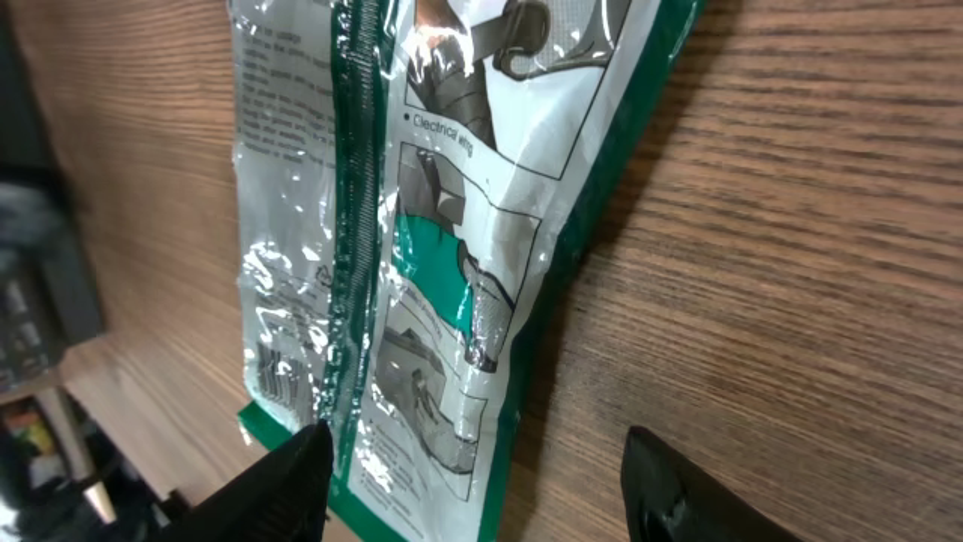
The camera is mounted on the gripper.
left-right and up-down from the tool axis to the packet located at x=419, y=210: 0.014 metres left, 0.034 metres up.
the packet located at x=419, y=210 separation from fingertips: 0.058 metres.
